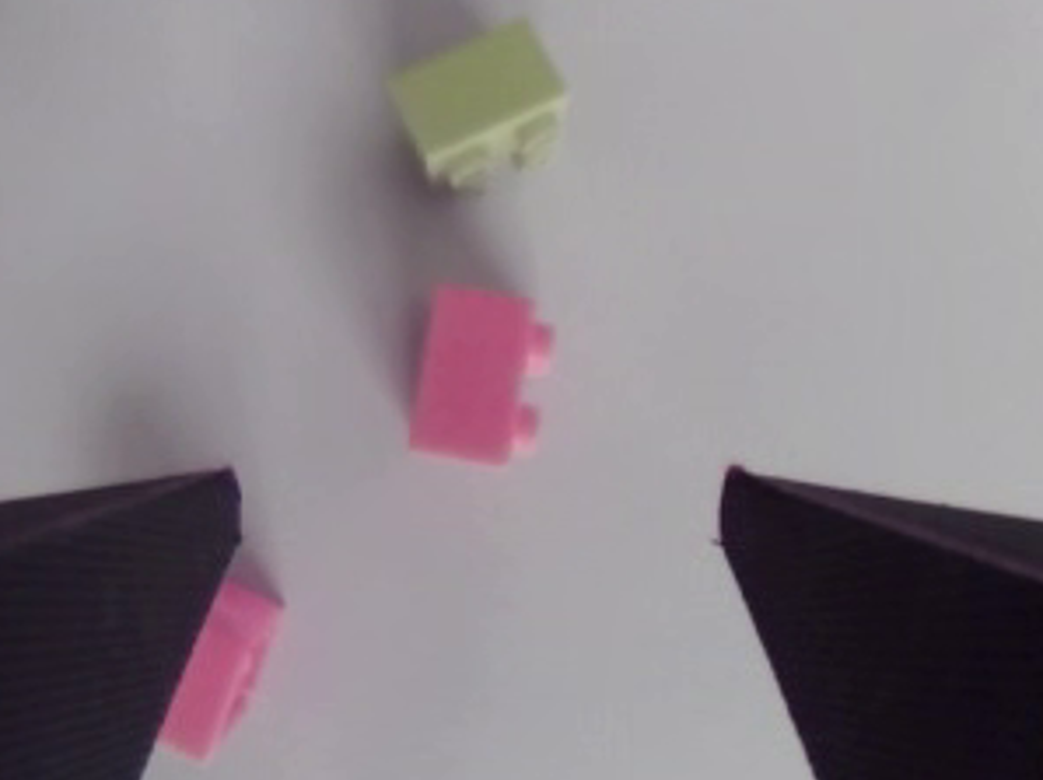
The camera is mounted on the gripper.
| grip width for the pink brick at (488, 348) | 1.9 cm. |
